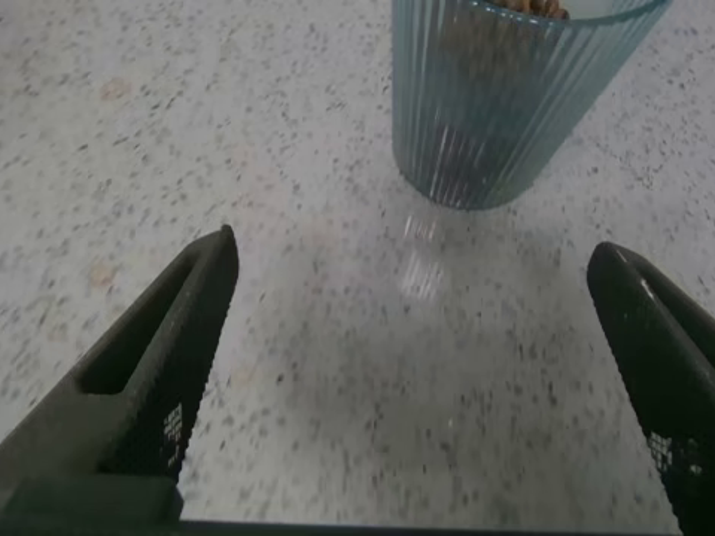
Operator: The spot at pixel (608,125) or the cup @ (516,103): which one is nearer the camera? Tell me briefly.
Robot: The closer one is the cup @ (516,103).
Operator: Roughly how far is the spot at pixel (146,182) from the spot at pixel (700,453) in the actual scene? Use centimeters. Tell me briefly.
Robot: About 22.6 cm.
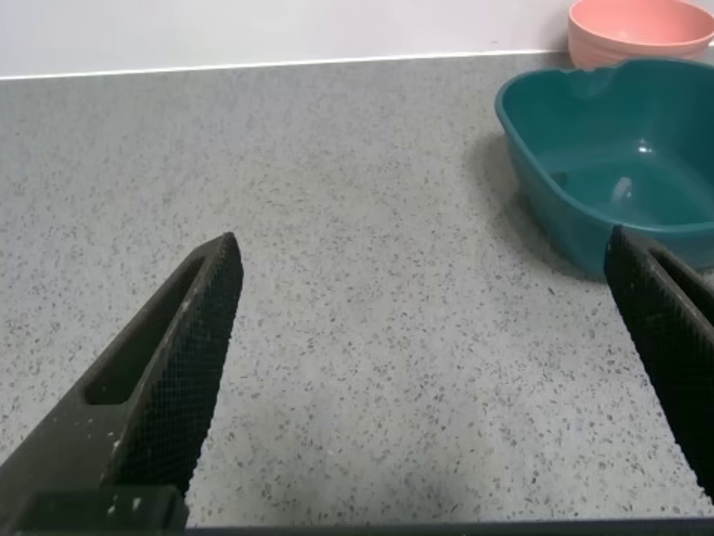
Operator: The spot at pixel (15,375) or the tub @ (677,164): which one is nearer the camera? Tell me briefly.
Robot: The closer one is the spot at pixel (15,375).
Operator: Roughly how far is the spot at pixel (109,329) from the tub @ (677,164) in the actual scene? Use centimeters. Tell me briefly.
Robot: About 47.5 cm.
